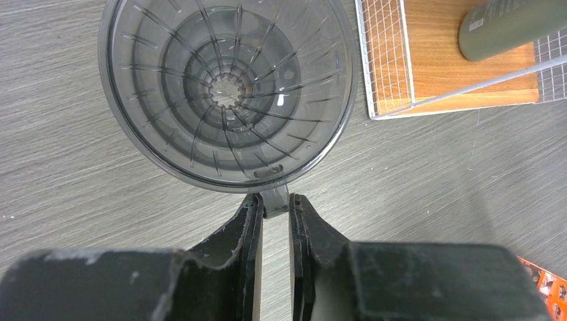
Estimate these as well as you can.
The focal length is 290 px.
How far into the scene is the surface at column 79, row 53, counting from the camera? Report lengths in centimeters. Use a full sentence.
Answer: The camera is separated from the surface at column 79, row 53 by 29 cm.
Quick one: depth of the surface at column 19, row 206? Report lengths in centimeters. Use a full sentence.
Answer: The camera sees the surface at column 19, row 206 at a depth of 28 cm.
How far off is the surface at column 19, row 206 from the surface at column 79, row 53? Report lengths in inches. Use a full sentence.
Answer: In the real scene, the surface at column 79, row 53 and the surface at column 19, row 206 are separated by 6 in, point to point.
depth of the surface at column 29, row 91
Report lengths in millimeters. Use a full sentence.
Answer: From where the picture was taken, the surface at column 29, row 91 is about 280 mm away.
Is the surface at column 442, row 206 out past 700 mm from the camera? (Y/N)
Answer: N
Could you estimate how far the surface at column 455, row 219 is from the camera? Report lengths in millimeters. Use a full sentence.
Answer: From the viewpoint of this photo, the surface at column 455, row 219 is 416 mm away.
